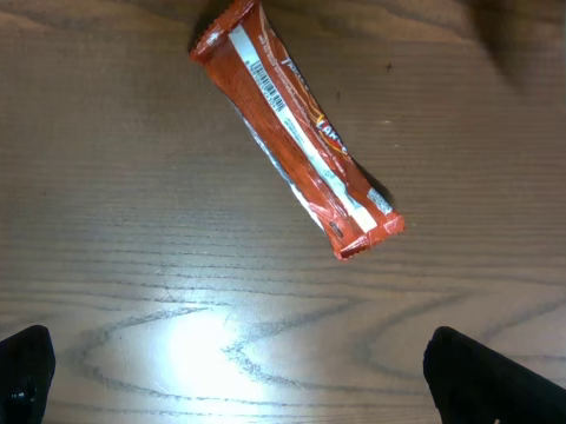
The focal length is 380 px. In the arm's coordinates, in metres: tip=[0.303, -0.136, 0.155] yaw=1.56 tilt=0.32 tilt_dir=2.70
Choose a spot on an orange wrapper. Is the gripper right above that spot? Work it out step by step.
Orange wrapper: pixel (241, 52)
Going straight down, the gripper lands at: (203, 221)
Gap right in the image ≈ 0.022 m
Gap up in the image ≈ 0.106 m
Image right, in the arm's axes = (cos(yaw), sin(yaw)) = (cos(1.56), sin(1.56)) = (0.011, 1.000)
Image up, in the arm's axes = (-sin(yaw), cos(yaw)) = (-1.000, 0.011)
Move = gap right × image right + gap up × image up = 0.022 × (0.011, 1.000) + 0.106 × (-1.000, 0.011) = (-0.106, 0.023) m
Target = tip + move = (0.303, -0.136) + (-0.106, 0.023) = (0.197, -0.113) m
Distance to move = √((-0.106)² + 0.023²) = 0.108 m
Lined up (within 0.02 m)? 0.108 ≥ 0.02, so no
